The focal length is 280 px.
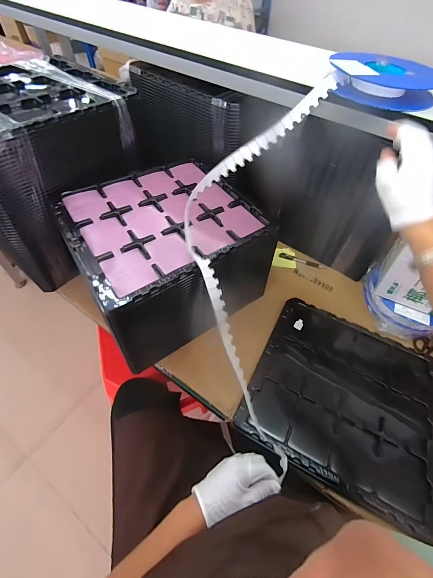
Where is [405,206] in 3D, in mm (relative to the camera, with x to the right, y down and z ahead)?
(246, -108, 340)

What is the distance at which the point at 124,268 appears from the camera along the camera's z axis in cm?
53.0

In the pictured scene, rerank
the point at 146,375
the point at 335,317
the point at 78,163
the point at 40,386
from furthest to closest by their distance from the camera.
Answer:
1. the point at 40,386
2. the point at 146,375
3. the point at 335,317
4. the point at 78,163

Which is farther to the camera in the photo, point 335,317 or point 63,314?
point 63,314

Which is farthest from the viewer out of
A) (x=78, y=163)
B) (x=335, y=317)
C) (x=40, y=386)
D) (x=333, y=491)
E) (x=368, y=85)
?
(x=40, y=386)

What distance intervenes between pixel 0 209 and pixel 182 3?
4.405ft

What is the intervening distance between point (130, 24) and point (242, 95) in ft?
2.302

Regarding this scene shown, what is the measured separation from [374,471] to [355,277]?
475mm

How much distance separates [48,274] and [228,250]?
0.484 meters

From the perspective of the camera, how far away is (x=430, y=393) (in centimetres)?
63.9

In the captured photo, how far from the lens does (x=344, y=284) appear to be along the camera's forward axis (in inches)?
32.12

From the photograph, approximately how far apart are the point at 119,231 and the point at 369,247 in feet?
2.046

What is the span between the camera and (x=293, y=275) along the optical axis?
82.8cm

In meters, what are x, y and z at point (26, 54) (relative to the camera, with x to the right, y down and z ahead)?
(-0.971, -1.204, 1.403)

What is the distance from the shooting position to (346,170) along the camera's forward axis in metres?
0.615

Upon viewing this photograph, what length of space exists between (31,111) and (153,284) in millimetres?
437

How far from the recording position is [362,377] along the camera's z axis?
2.106ft

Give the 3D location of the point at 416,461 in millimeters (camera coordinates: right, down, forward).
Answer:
(372, 314, 539)

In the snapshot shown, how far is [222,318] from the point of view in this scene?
0.508 metres

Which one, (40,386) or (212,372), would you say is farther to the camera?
(40,386)

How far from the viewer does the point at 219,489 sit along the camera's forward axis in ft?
1.519

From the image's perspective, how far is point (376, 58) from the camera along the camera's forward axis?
48.8cm

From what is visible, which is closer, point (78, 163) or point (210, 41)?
point (78, 163)
